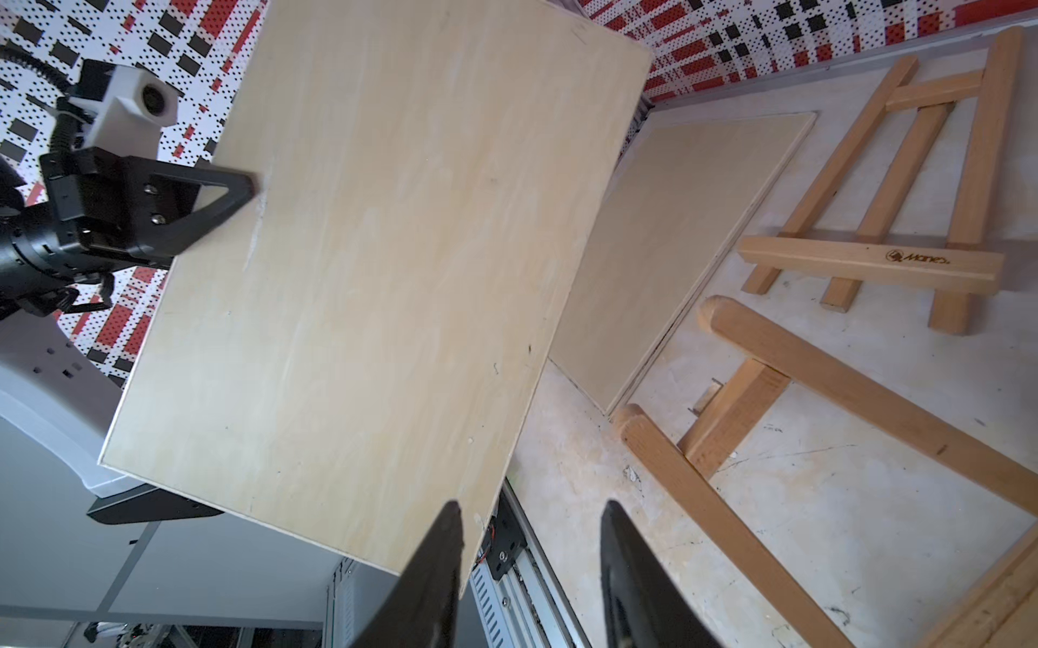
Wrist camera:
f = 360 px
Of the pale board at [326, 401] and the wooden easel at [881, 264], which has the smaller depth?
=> Going with the pale board.
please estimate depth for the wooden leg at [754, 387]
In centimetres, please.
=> Its depth is about 18.4 centimetres.
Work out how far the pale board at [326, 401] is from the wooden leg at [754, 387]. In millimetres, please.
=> Around 275 millimetres, point to point.
